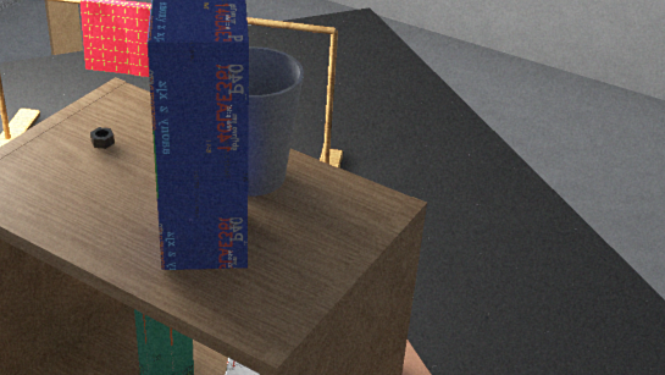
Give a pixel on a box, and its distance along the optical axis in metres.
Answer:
[200, 127], 0.670 metres

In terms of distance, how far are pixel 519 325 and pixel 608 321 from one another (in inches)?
4.37

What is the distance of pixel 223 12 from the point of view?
26.15 inches

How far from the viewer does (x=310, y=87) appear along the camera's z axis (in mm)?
1561

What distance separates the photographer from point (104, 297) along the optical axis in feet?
3.515

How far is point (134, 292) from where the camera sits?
0.724 metres

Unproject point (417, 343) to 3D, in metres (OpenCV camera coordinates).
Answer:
(0.099, 0.181, 1.114)

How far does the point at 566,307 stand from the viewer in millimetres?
1178

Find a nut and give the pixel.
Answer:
(101, 137)

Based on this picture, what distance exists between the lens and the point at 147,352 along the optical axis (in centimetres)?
98.6

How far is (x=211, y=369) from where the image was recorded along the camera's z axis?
3.424 ft

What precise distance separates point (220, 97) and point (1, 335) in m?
0.429

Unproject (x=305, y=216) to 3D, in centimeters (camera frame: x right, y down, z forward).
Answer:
(-2.3, 2.5, 80.9)

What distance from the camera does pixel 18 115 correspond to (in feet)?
4.675
